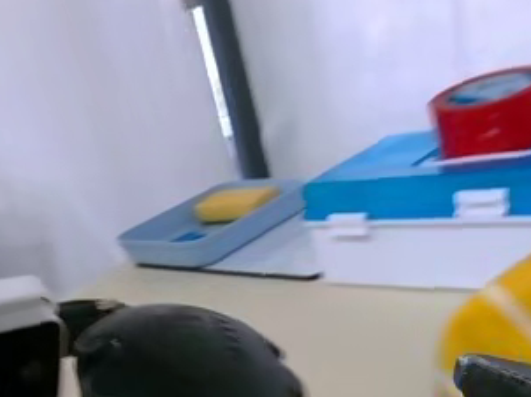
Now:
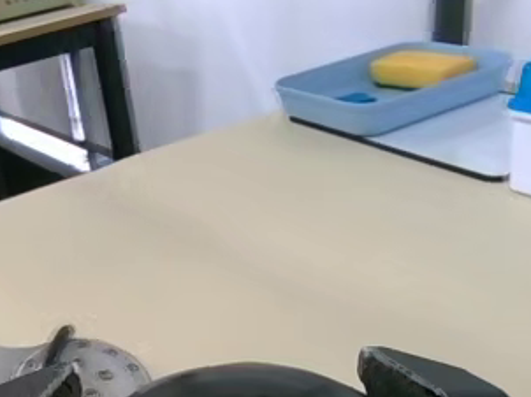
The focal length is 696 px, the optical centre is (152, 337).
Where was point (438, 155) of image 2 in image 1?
[264, 268]
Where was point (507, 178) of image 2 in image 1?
[321, 274]
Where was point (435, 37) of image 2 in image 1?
[244, 176]
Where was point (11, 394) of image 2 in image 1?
on the gripper
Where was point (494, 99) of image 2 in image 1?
[298, 215]
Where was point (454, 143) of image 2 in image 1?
[275, 256]
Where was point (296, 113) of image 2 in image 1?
[141, 259]
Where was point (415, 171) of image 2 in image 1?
[249, 285]
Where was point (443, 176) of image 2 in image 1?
[273, 284]
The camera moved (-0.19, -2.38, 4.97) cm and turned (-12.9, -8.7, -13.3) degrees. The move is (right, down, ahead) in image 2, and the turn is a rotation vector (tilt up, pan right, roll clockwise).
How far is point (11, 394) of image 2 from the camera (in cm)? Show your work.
Match in image 1: it moves with the camera, so can't triangulate
Estimated depth: about 8.1 cm
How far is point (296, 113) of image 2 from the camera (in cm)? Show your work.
Match in image 1: (141, 259)
Lens distortion: small
Corrected for the turn = (141, 259) rotated by (12.9, 8.7, 13.3) degrees = (288, 105)
Disparity in x = 288 - 296 = -8 px, too small to triangulate
Estimated depth: about 74.9 cm
